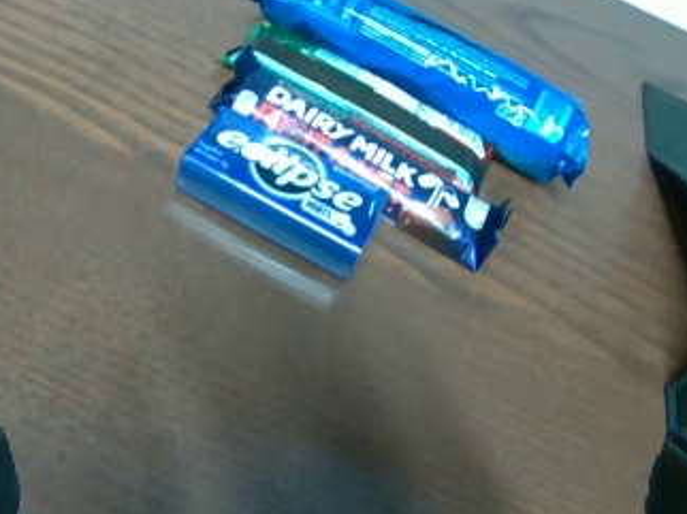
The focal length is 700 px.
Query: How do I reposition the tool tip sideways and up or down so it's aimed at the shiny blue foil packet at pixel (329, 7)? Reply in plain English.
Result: To aim the arm at the shiny blue foil packet at pixel (329, 7), jog it 1 millimetre to the right and 17 millimetres up.
